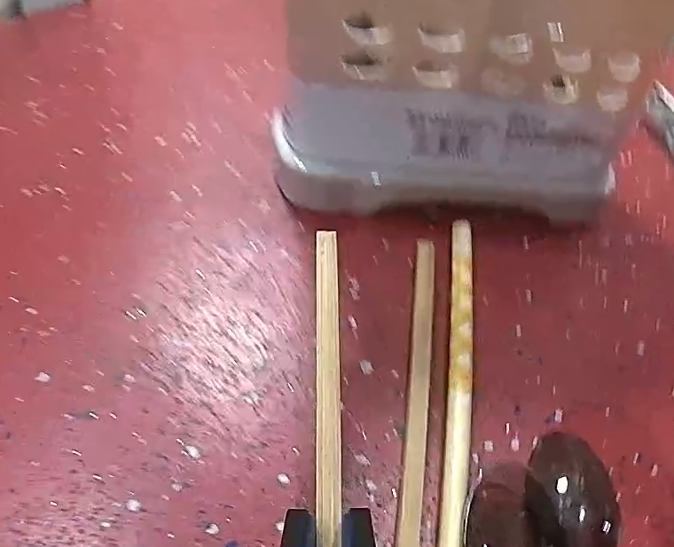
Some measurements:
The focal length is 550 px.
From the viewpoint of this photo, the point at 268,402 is 16.1 cm away.
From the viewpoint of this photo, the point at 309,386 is 16.6 cm away.
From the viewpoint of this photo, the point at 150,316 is 18.2 cm away.
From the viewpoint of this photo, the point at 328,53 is 16.0 cm away.
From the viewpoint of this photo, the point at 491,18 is 14.4 cm away.
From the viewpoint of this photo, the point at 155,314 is 18.2 cm away.
